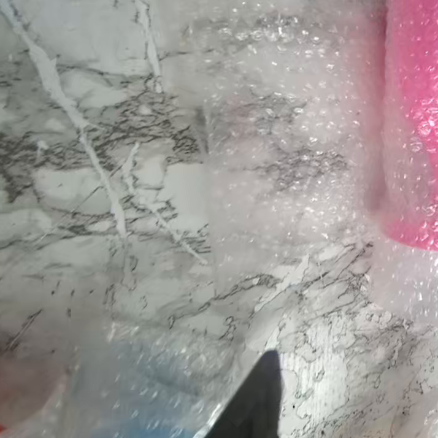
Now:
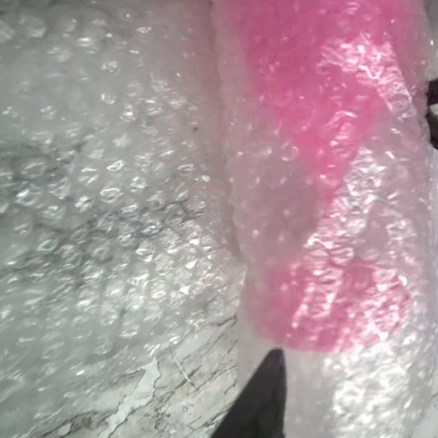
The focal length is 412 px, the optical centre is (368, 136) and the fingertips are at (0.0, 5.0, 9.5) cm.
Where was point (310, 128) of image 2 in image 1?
[435, 124]
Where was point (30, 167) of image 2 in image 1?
[281, 112]
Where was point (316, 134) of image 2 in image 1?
out of view
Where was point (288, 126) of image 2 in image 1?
[422, 120]
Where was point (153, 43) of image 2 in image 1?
[351, 58]
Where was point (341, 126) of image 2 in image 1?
out of view
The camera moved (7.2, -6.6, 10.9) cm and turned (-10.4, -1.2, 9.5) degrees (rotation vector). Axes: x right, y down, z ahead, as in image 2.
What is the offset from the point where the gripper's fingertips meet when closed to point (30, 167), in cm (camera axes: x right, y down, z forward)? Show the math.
Match in image 1: (281, 112)
Lens distortion: small
Corrected for the turn = (281, 112) rotated by (10.4, 1.2, -9.5) degrees = (279, 50)
Disparity in x = 279 - 30 = 249 px
Pixels from centre = 279 - 368 = -89 px
Depth = (focal length * move right - pixels from centre * move ahead) / disparity = (412 * 7.2 - (-89) * 10.9) / 249 = (2966.4 - (-970.1)) / 249 = 3936.5 / 249 = 15.8 cm
Right of the camera = (x - centre x) * depth / focal length = (30 - 368) * 15.8 / 412 = -13.0 cm
Down from the camera = (y - centre y) * depth / focal length = (167 - 136) * 15.8 / 412 = 1.2 cm
From the fingertips = (right, down, depth) - fingertips = (-13.0, 1.2, 15.8) - (0.0, 5.0, 9.5) = (-13.0, -3.8, 6.3) cm
If I closed now, would that point be between the fingertips? no
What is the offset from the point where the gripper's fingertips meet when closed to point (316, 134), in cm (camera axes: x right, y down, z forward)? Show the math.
Match in image 1: out of view, so can't triangulate
Depth by eye ~ 14.9 cm
Right of the camera = (x - centre x) * depth / focal length = (316 - 368) * 14.9 / 412 = -1.9 cm
Down from the camera = (y - centre y) * depth / focal length = (134 - 136) * 14.9 / 412 = -0.1 cm
From the fingertips = (right, down, depth) - fingertips = (-1.9, -0.1, 14.9) - (0.0, 5.0, 9.5) = (-1.9, -5.1, 5.4) cm
If I closed now, would that point be between the fingertips? no
